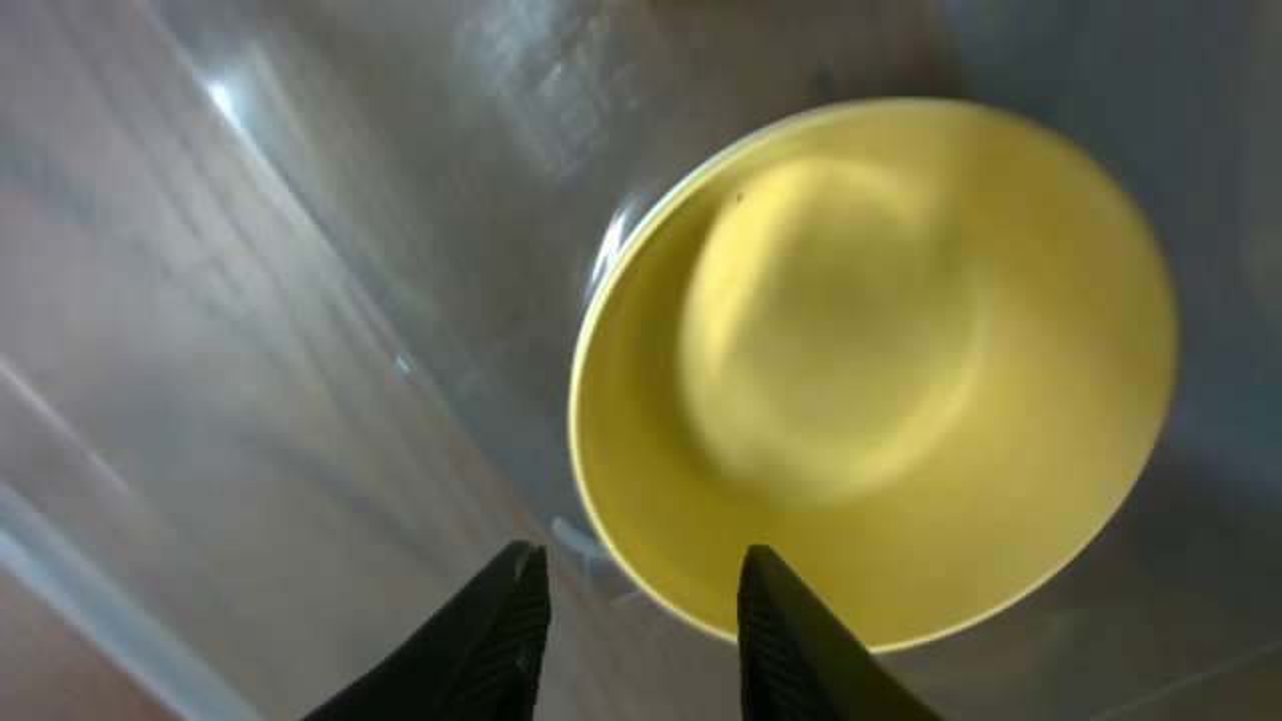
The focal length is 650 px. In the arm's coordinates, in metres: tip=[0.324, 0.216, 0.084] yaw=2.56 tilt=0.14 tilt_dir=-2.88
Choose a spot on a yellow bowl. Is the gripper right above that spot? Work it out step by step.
Yellow bowl: at (874, 357)
Spot straight below the gripper: (612, 429)
Error right in the image ~ 0.073 m
Error up in the image ~ 0.007 m
Image right, in the arm's axes = (cos(yaw), sin(yaw)) = (cos(2.56), sin(2.56)) = (-0.836, 0.549)
Image up, in the arm's axes = (-sin(yaw), cos(yaw)) = (-0.549, -0.836)
Move = error right * image right + error up * image up = 0.073 * (-0.836, 0.549) + 0.007 * (-0.549, -0.836) = (-0.065, 0.034) m
Goal = tip + move = (0.324, 0.216) + (-0.065, 0.034) = (0.259, 0.250) m
Distance to move = sqrt((-0.065)**2 + 0.034**2) = 0.073 m
Lined up (within 0.02 m)? 0.073 >= 0.02, so no
